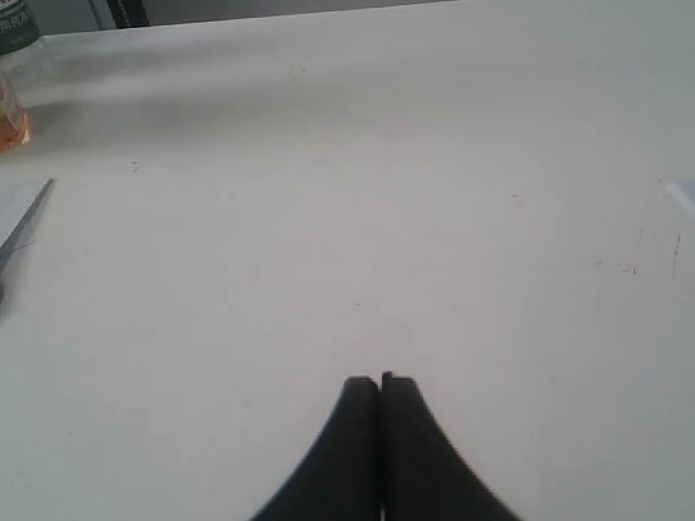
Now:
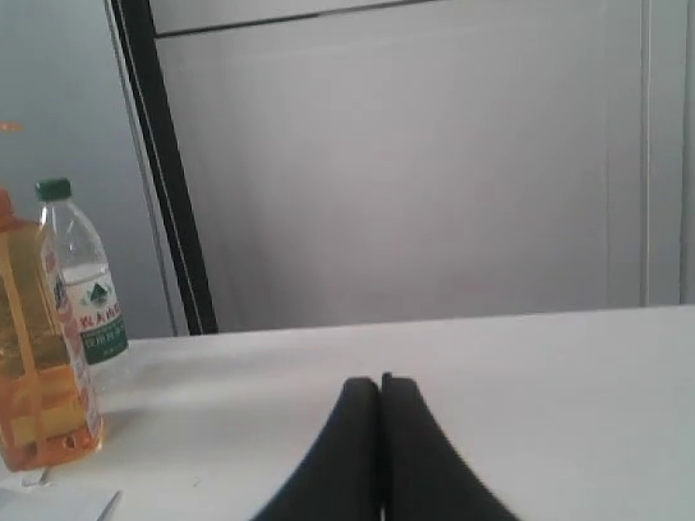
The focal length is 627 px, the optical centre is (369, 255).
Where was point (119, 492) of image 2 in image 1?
[52, 179]
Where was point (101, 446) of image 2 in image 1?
[28, 138]
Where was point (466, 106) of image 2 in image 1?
out of view
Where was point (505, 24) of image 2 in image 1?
out of view
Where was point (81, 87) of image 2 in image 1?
out of view
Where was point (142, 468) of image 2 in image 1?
[76, 157]
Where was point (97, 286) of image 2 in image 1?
out of view
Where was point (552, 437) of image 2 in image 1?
[514, 112]
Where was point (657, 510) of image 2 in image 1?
[615, 171]
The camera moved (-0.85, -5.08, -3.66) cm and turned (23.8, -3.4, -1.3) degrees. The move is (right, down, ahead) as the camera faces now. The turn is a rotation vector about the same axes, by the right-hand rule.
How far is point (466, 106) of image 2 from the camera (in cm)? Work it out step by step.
Same point in image 1: out of view, so can't triangulate
Estimated depth ≈ 104.6 cm
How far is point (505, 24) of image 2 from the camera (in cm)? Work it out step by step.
Same point in image 1: out of view, so can't triangulate
Estimated depth ≈ 100.4 cm
